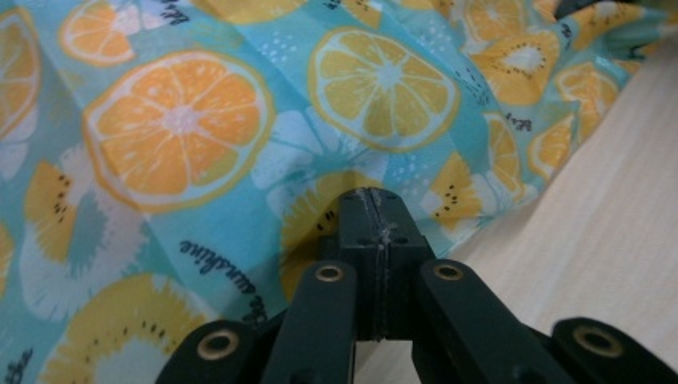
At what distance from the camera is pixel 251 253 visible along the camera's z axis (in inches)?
3.52

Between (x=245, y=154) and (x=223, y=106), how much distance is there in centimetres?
1.5

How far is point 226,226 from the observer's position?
89 mm

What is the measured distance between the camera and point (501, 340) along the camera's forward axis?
0.05m

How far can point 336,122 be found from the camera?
0.10 meters

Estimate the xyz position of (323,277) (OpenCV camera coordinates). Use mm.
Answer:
(-3, 17, 71)

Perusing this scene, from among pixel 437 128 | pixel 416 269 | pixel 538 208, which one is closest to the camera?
pixel 416 269

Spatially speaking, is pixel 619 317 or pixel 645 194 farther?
pixel 645 194

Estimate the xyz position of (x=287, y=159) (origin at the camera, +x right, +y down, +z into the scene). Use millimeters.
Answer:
(-14, -9, 95)

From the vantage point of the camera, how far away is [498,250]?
136 mm

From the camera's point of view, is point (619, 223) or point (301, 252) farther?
point (619, 223)

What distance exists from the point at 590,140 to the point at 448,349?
169 mm

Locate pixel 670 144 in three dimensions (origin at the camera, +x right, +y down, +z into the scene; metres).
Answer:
(0.170, -0.024, 0.176)

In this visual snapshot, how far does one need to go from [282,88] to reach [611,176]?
6.32 inches

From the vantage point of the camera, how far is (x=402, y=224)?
8.8cm

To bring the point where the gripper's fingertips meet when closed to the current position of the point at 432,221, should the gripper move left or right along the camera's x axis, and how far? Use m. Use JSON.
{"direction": "right", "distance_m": 0.023}

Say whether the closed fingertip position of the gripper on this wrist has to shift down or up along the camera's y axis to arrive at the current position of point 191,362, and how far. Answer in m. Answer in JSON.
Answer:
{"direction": "down", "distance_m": 0.019}

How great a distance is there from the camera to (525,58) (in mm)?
169

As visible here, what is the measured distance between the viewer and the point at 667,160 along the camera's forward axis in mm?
171

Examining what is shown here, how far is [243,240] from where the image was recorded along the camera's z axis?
0.293 ft

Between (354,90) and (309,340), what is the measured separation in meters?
0.08

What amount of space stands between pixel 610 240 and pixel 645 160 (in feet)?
0.18

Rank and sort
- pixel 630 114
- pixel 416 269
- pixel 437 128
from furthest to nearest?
1. pixel 630 114
2. pixel 437 128
3. pixel 416 269

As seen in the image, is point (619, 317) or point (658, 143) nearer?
point (619, 317)

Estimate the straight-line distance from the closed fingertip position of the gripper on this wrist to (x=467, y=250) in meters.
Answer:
0.04

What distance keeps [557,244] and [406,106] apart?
88 millimetres

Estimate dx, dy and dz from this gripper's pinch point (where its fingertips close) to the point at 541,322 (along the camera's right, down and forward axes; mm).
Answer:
(65, 41, 14)
